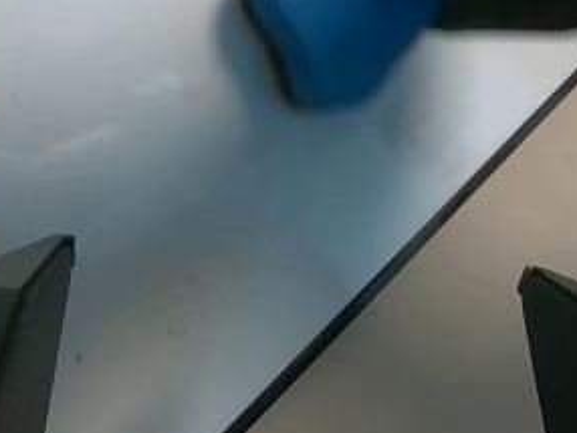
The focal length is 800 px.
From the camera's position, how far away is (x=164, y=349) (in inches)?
7.05

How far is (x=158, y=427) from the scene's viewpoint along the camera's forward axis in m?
0.18

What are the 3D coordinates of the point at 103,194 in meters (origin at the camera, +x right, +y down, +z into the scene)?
(-0.039, -0.005, 0.166)

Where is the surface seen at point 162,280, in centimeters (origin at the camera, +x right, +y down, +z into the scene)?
(-2.9, 1.5, 17.8)

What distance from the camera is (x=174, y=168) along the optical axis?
180 millimetres

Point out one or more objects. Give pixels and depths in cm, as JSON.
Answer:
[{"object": "eraser", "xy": [364, 5], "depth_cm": 19.3}]

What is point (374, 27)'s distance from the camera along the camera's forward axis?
19.6cm

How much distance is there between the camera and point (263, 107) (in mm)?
199

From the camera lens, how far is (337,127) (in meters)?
0.22

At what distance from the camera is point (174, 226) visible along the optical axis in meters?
0.18

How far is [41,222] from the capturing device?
0.510 ft
